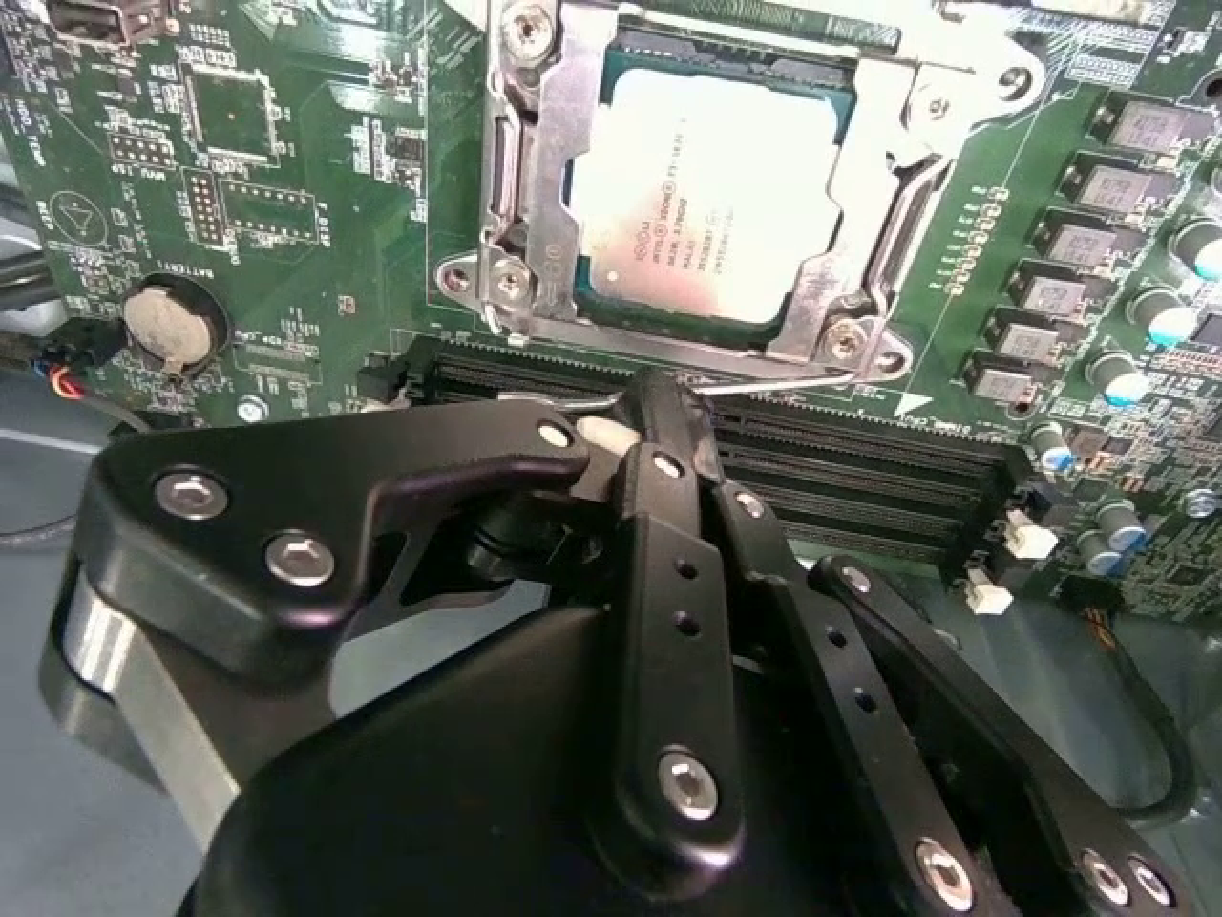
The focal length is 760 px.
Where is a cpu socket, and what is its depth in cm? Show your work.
Location: (711, 195)
Edge pixels: (485, 132), (931, 209)
Size in the image = sqrt((931 - 485)**2 + (209 - 132)**2) = 453 px
Actual size ~ 8.4 cm
Distance = focal length * actual size / size in the image = 760 * 8.4 / 453 = 14.1 cm
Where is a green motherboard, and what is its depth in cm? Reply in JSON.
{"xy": [277, 153], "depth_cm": 15.2}
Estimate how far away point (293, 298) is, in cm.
17.3
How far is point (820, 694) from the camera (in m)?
0.08
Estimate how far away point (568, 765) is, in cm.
6.7
